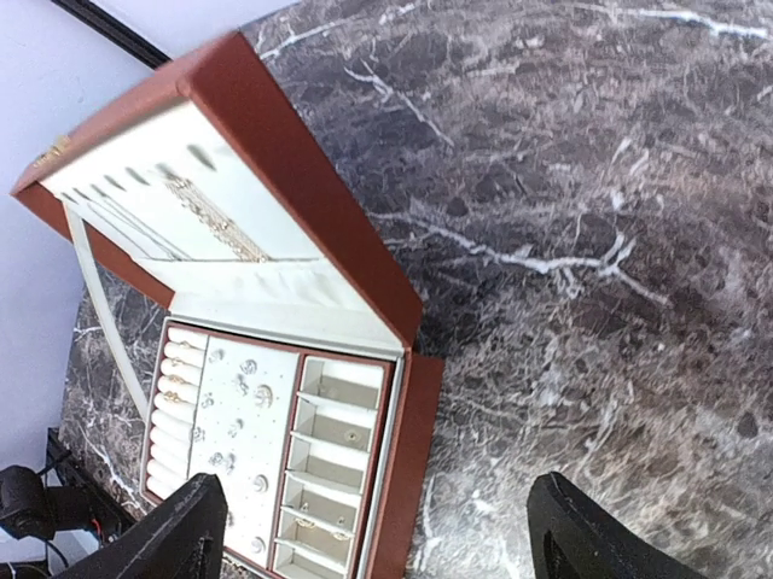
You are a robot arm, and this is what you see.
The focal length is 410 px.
**Would nudging the camera rightward bring the lid seen at x=213, y=204 closer to the middle of the view?**
No.

**Which side edge of the image, right or left, would the lid seen at x=213, y=204 reach if pushed sideways along the longest route out?**
Right.

